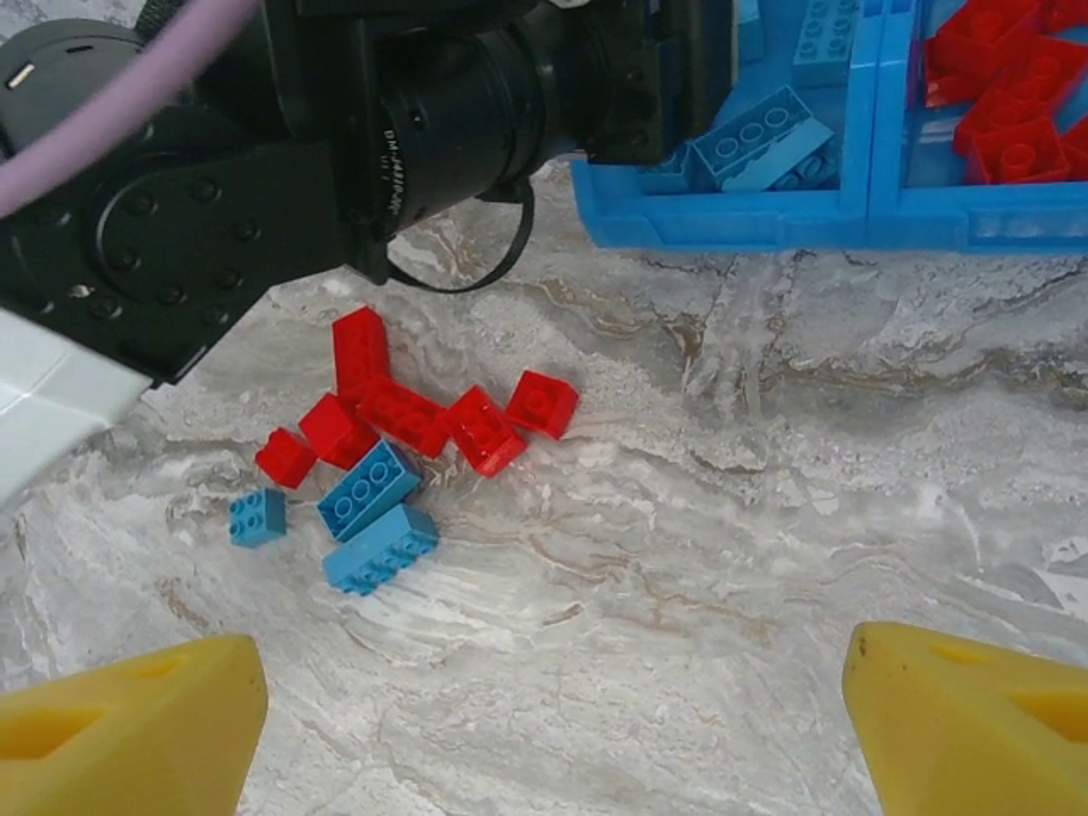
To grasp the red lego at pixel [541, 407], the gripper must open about 4 cm.
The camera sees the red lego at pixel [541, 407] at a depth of 39 cm.
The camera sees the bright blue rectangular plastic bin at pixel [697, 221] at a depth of 36 cm.
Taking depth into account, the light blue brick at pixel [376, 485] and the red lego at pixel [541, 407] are 12 cm apart.
